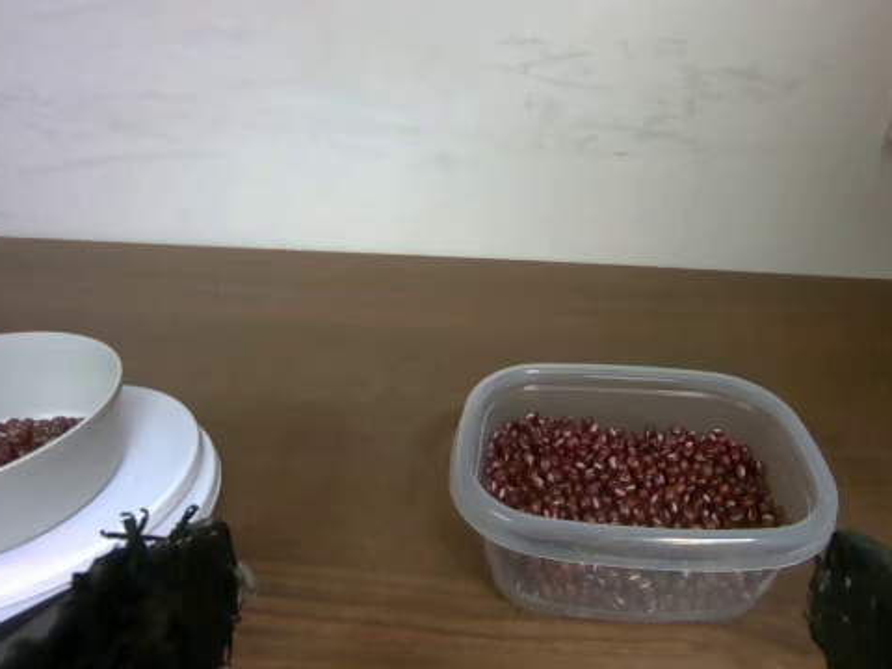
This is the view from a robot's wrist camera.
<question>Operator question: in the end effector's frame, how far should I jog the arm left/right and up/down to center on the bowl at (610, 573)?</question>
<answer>Right by 3.0 centimetres, down by 11.4 centimetres.</answer>
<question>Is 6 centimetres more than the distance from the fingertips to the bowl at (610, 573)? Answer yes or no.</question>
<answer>No.</answer>
